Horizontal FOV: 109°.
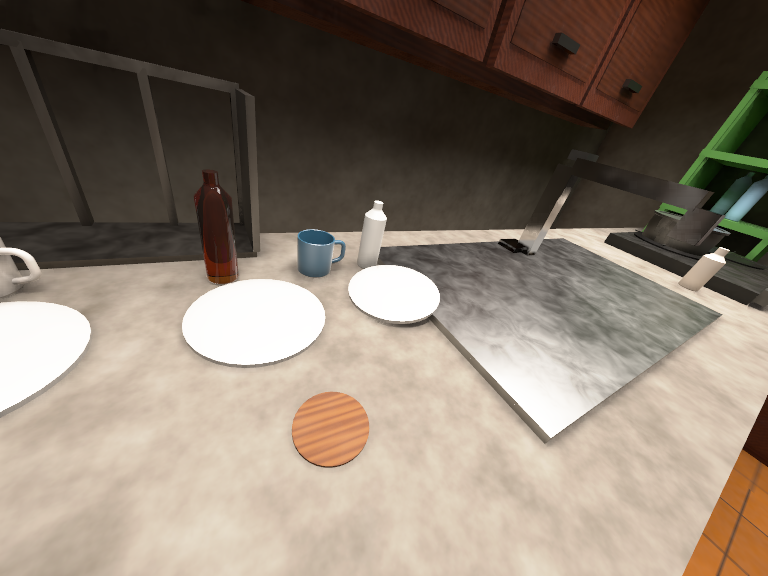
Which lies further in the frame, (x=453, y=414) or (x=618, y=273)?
(x=618, y=273)

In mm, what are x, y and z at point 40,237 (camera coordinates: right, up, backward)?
(-695, 102, -558)

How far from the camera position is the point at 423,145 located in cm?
170.9

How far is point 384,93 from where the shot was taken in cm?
143.2

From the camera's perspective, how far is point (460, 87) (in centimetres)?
161.2

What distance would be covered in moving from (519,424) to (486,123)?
1977mm

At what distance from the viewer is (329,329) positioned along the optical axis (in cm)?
53.4

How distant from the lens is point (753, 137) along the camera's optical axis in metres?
1.871

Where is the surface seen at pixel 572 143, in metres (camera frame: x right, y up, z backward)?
(1.630, 1.250, -2.385)

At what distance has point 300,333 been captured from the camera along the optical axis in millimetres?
488

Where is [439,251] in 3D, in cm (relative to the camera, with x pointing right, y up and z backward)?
(18.5, 12.2, -92.2)

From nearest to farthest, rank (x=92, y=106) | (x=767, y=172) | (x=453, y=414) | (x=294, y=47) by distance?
(x=453, y=414), (x=92, y=106), (x=294, y=47), (x=767, y=172)

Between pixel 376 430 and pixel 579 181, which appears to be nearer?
pixel 376 430

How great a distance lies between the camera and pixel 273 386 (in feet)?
1.345

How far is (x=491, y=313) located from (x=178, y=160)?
139.8cm

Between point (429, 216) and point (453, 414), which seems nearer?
point (453, 414)

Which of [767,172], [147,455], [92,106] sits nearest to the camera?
[147,455]

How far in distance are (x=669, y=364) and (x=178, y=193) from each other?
184.1cm

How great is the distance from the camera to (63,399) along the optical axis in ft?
1.107

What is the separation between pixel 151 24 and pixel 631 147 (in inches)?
130.52

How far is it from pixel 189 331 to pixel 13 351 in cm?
18.6

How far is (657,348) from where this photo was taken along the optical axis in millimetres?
695

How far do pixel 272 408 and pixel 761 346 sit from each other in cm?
143.7
